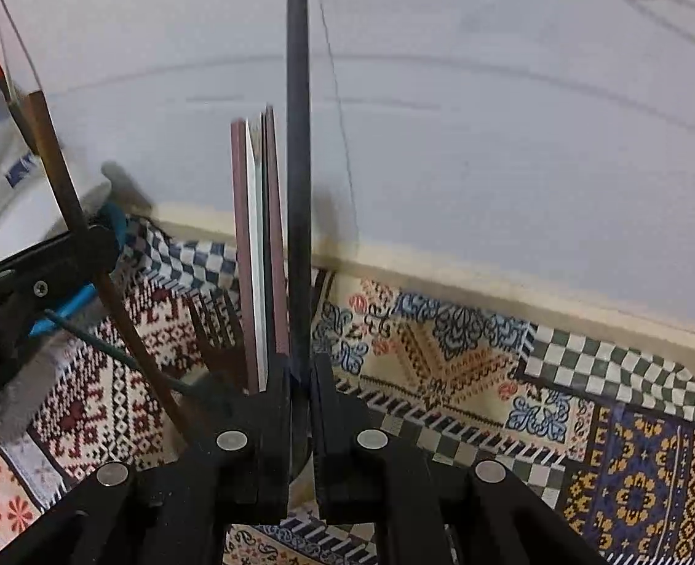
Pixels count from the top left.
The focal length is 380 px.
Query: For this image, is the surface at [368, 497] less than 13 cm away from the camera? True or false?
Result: True
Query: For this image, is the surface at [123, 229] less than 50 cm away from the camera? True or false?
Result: True
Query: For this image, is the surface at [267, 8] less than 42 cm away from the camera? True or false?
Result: True
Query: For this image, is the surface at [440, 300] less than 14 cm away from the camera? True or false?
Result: False
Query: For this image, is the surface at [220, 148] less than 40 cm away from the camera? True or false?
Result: True
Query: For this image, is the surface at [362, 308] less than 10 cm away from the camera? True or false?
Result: False
